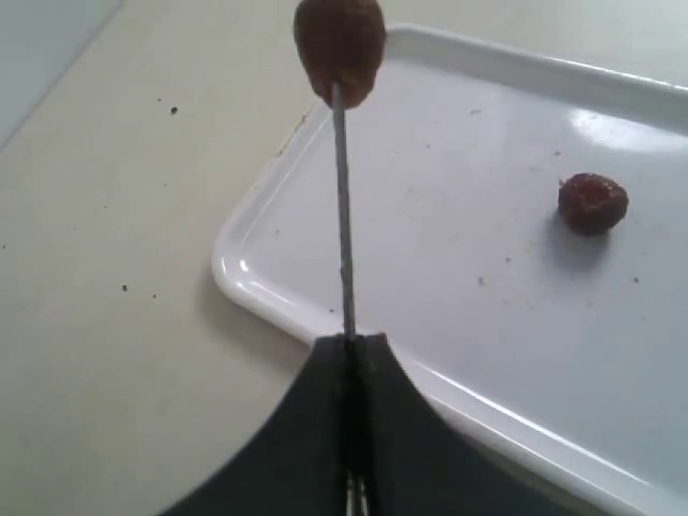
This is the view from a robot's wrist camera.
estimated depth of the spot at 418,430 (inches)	3.1
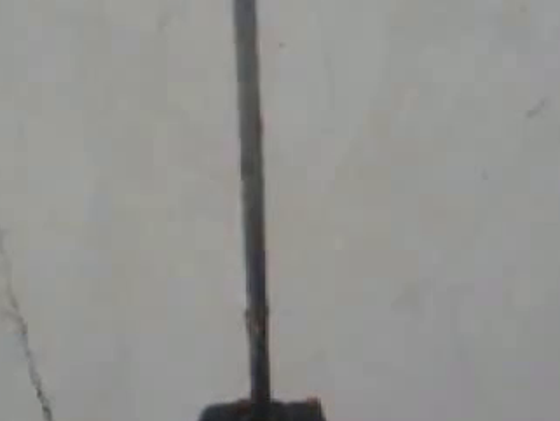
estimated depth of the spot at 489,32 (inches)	6.8
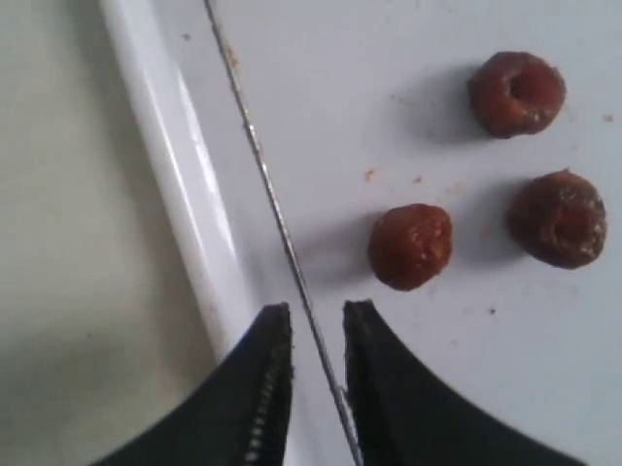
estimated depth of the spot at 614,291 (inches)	6.5
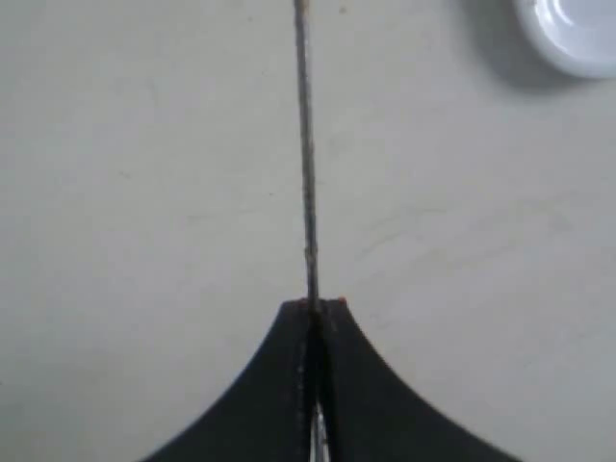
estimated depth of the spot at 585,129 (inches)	7.2
